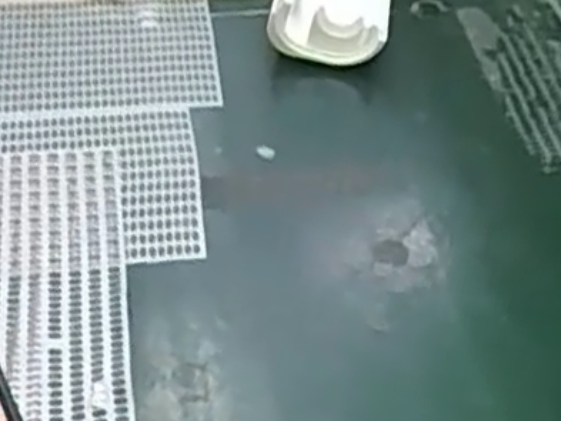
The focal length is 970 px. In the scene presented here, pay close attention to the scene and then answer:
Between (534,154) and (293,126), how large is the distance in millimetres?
125

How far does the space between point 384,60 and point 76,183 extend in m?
0.186

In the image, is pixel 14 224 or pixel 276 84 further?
pixel 276 84

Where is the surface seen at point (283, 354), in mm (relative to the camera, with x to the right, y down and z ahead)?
(1, 62, 413)

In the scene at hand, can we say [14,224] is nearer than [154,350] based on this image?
No

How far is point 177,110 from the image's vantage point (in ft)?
1.656

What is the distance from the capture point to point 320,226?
1.544 feet

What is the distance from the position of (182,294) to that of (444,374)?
4.72 inches

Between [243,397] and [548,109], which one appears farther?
[548,109]

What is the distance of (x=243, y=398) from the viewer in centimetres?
39.9

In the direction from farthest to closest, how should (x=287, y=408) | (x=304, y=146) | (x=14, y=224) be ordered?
1. (x=304, y=146)
2. (x=14, y=224)
3. (x=287, y=408)

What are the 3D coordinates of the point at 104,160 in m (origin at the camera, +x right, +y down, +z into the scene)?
(-0.087, -0.024, 0.481)

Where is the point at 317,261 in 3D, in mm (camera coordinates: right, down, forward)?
(17, 24, 453)

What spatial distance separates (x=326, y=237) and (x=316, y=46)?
12.4 centimetres

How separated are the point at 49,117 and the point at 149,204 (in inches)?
3.03

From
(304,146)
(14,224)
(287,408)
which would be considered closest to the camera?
(287,408)

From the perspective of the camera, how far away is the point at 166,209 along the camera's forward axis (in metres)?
0.468

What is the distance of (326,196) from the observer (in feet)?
1.591

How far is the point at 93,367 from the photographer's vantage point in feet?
1.326

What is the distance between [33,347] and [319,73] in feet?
0.727

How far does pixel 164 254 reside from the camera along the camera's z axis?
17.59 inches

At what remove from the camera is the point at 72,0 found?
1.838 ft

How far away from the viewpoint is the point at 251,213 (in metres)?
0.474
